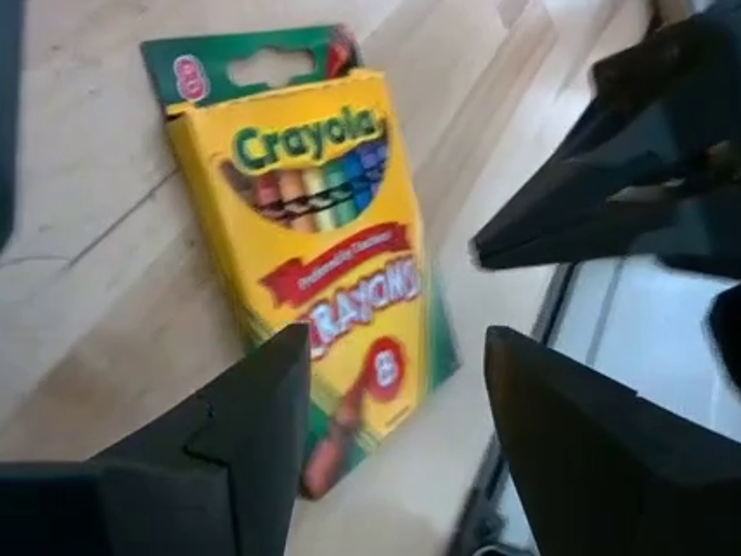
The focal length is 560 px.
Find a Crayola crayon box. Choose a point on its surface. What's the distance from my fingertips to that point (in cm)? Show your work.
Where the fingertips would meet: at (399, 347), depth ≈ 11.0 cm
Crayola crayon box: at (317, 234), depth ≈ 14.2 cm
Forward = object depth - fingertip depth = 14.2 - 11.0 = 3.2 cm
Right of the fingertips ≈ -1.8 cm
Down from the fingertips ≈ -2.3 cm
Distance = √(forward² + right² + down²) = √(3.2² + (-1.8)² + (-2.3)²) = 4.3 cm
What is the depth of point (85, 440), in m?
0.11
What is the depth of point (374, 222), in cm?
15.8
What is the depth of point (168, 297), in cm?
12.4
